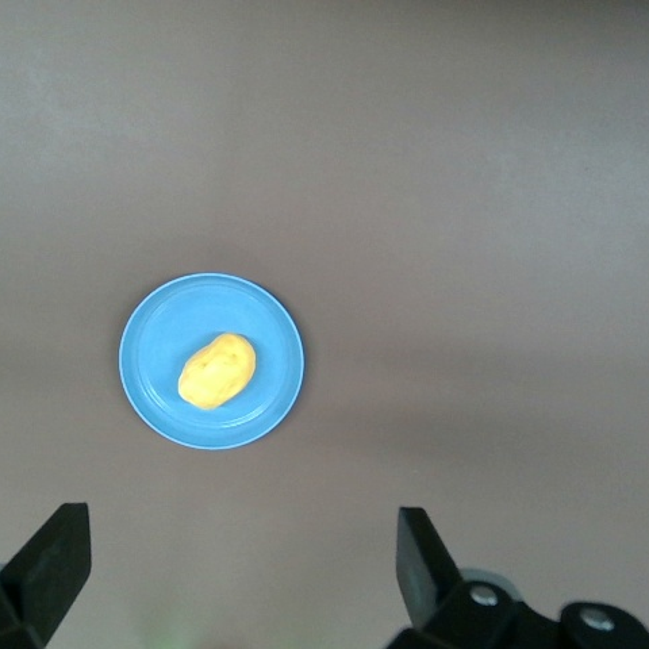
Q1. If the arm jogs its gripper a bit to the right in the camera image, does that move it away from or toward the yellow potato?
A1. away from

Q2. Would a small leftward step of the gripper, as seen by the wrist camera, shrink its side-to-side gap to the yellow potato?
A2. yes

